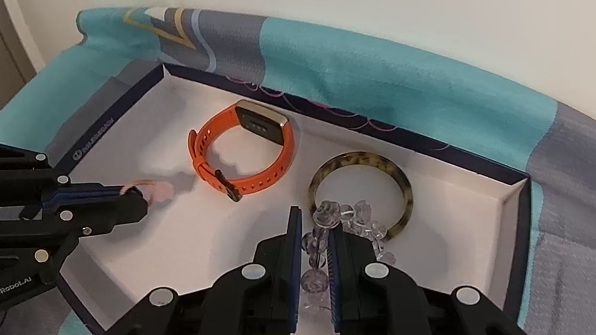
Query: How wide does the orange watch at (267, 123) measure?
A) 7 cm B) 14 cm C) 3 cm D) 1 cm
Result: A
